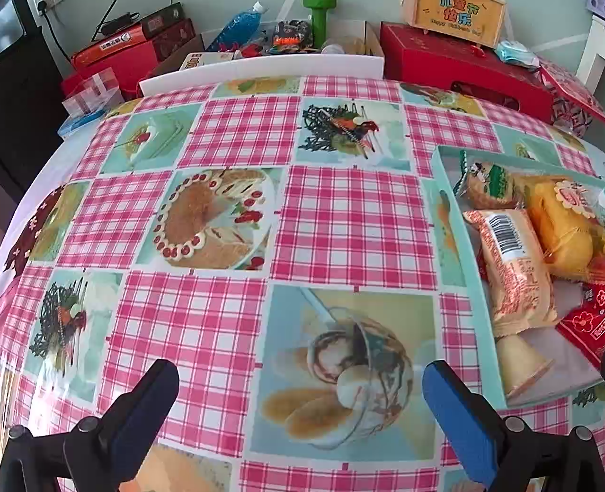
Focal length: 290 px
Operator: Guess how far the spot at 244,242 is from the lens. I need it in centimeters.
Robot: approximately 22.5 centimeters
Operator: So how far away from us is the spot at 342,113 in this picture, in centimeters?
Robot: approximately 31.1 centimeters
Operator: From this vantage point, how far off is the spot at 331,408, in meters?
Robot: approximately 0.155 meters
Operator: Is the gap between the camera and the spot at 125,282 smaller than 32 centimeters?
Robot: yes
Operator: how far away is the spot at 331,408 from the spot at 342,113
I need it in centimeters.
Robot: approximately 29.8 centimeters
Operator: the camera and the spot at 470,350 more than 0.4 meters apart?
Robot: no
